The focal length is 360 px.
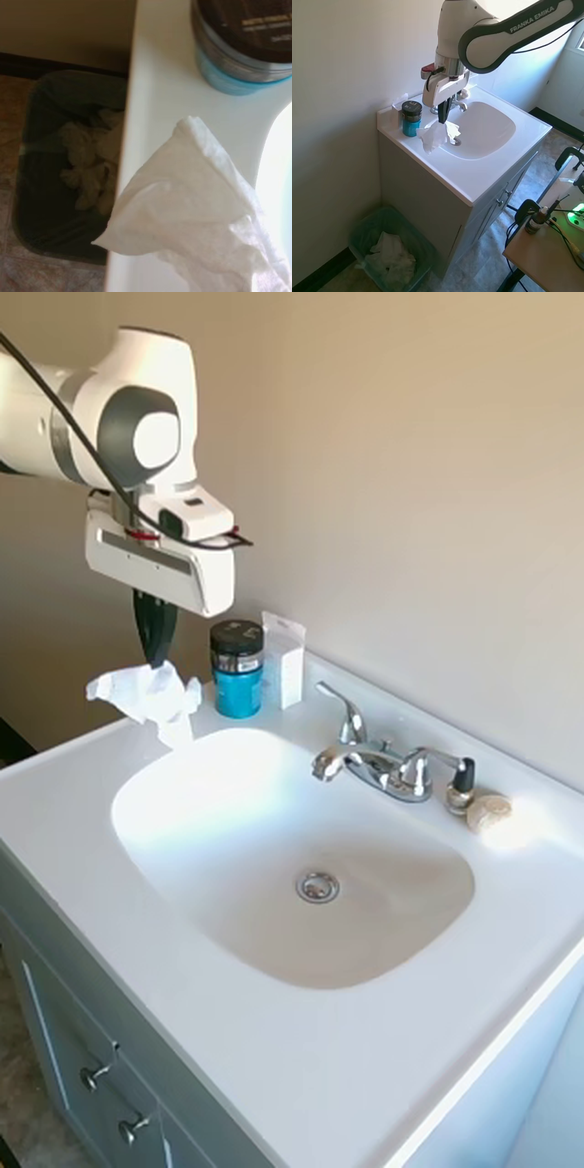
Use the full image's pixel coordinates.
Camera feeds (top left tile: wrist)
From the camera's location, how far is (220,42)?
0.168 metres

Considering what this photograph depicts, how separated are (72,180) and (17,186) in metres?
0.220

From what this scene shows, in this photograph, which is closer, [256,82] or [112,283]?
[256,82]

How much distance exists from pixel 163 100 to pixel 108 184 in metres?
0.680

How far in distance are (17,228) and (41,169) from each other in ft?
0.441

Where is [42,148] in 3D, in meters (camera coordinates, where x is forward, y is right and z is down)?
(0.802, -0.221, 0.006)

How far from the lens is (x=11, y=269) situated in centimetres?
114.2

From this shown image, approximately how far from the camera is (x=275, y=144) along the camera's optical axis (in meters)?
0.278

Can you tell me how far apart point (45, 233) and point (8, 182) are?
42.4 centimetres

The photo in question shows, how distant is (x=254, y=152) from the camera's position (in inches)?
10.71

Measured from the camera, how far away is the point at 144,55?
270 millimetres

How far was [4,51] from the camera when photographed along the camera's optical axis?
1.034m

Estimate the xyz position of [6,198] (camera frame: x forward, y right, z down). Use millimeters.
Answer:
(1145, -423, 160)

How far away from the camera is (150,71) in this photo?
27.1 cm

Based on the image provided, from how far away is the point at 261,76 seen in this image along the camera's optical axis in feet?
0.616

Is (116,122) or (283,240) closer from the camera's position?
(283,240)
